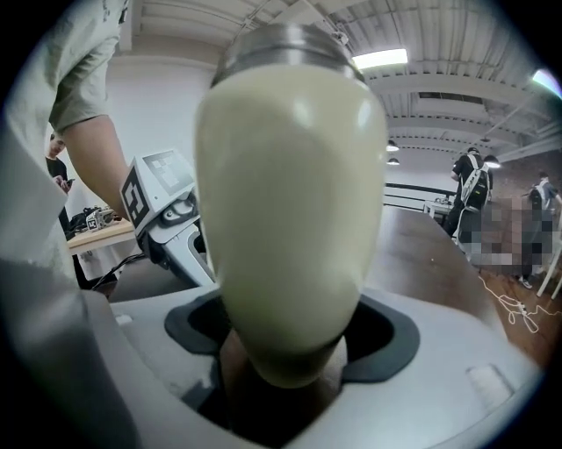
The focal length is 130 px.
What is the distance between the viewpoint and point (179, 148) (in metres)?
1.186

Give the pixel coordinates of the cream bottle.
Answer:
(290, 220)
